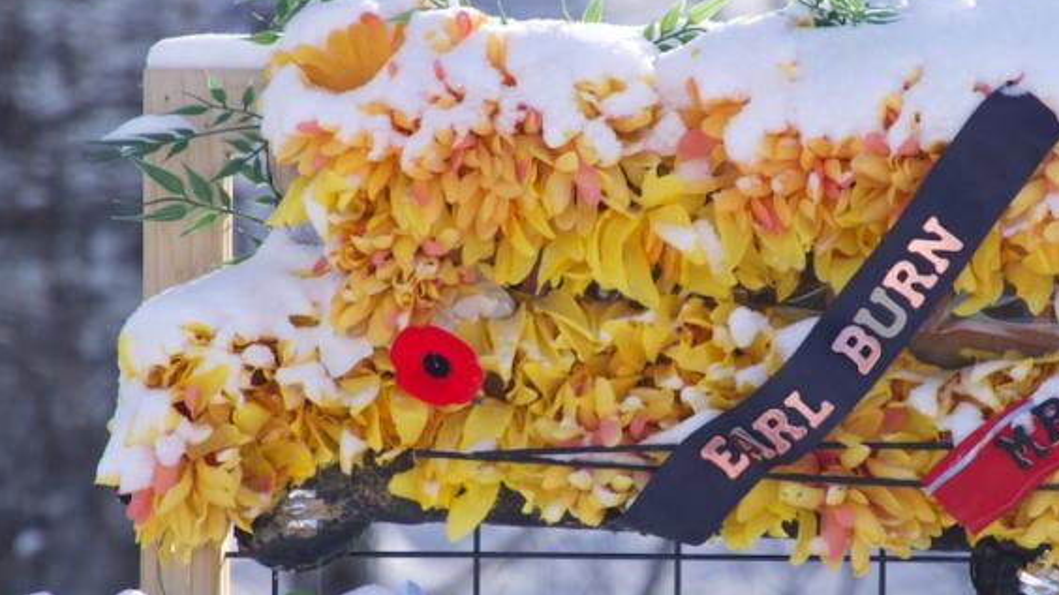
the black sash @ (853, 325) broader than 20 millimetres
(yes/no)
Yes.
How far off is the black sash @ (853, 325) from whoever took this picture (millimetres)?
Approx. 1330 millimetres.
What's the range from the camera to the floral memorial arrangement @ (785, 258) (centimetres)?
Approx. 134.8 centimetres.
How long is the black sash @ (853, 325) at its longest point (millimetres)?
Approx. 252 millimetres.
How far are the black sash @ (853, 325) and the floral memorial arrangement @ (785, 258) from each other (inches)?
Approx. 1.8 inches.
